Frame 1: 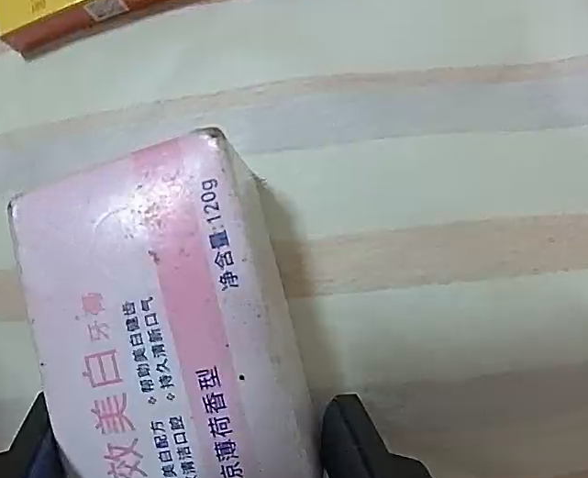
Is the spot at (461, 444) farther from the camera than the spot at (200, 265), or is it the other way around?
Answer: the spot at (461, 444)
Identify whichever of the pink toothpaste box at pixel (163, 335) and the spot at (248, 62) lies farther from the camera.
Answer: the spot at (248, 62)
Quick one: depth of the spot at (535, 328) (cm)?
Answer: about 12.6 centimetres
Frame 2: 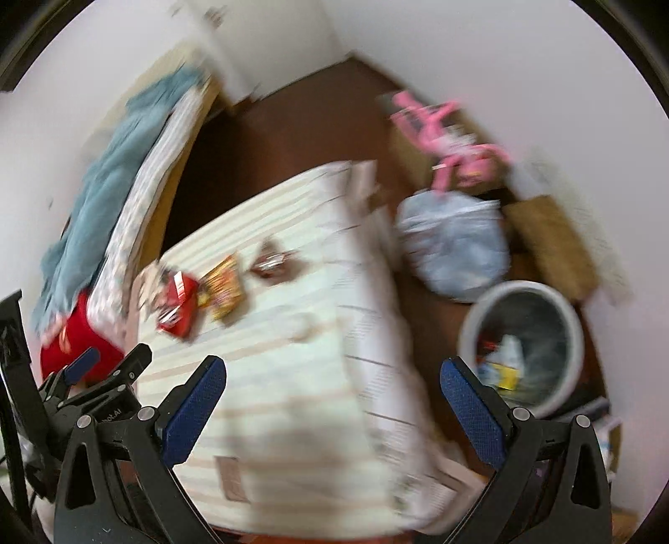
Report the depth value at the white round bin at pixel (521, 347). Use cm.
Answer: about 50.2 centimetres
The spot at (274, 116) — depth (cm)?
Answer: about 148.5 centimetres
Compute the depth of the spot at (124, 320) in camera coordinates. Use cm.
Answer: about 52.7 centimetres
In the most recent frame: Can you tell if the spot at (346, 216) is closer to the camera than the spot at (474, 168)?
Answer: yes
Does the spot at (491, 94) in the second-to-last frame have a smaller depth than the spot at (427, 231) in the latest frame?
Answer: yes
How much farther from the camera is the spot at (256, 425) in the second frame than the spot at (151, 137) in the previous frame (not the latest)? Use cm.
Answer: 15.4 centimetres
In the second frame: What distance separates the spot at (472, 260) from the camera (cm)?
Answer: about 62.6 centimetres
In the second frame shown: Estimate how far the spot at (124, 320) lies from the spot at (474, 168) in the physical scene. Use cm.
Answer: about 101.7 centimetres
